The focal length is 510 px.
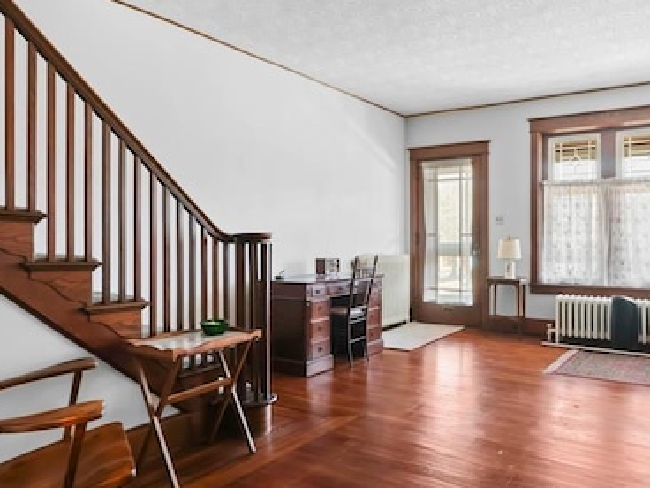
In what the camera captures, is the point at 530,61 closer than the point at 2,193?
No

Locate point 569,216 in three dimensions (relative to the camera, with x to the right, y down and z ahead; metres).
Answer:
(2.94, -0.33, 5.83)

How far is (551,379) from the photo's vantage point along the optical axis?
13.6 feet

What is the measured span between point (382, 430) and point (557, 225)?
3942 millimetres

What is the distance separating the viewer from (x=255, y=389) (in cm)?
325

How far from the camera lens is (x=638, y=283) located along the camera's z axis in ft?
17.6

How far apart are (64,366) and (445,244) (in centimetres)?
545

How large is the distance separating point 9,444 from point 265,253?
62.3 inches

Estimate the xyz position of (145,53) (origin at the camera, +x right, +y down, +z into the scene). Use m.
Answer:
(-1.31, -1.41, 3.92)

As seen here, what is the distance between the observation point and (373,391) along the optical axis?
3961 millimetres

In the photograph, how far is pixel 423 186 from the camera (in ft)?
23.3

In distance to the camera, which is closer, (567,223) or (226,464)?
(226,464)

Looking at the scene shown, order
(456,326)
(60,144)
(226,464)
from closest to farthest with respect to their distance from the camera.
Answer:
(226,464) → (60,144) → (456,326)

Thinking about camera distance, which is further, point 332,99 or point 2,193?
point 332,99

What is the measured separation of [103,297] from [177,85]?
2168mm

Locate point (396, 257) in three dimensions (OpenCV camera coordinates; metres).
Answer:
(0.96, 0.17, 6.56)

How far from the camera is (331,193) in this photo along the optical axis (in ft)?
19.1

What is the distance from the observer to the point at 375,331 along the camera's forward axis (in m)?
5.42

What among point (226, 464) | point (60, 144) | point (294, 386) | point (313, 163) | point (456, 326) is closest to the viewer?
point (226, 464)

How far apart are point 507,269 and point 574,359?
1.65 m

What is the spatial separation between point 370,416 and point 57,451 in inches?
76.9

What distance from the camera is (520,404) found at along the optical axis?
354 centimetres

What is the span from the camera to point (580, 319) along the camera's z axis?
5.43 meters
